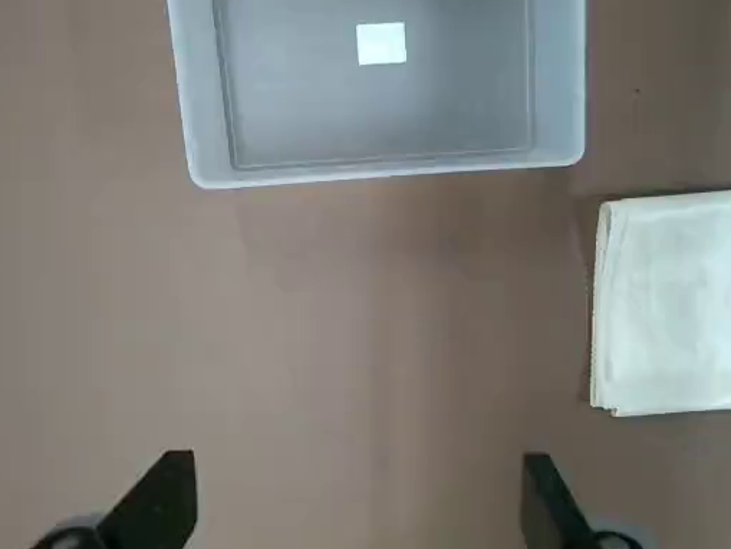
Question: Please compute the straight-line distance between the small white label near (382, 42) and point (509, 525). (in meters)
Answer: Around 0.541 metres.

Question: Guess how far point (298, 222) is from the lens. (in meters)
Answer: Around 0.562 metres.

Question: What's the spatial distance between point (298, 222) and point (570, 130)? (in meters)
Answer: Around 0.269 metres.

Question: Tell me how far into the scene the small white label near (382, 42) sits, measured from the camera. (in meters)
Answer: Around 0.531 metres.

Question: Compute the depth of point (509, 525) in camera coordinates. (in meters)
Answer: Around 0.631 metres.

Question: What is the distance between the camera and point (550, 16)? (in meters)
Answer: Around 0.488 metres.

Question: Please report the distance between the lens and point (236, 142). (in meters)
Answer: Around 0.549 metres.

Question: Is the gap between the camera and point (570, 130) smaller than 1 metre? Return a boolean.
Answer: True

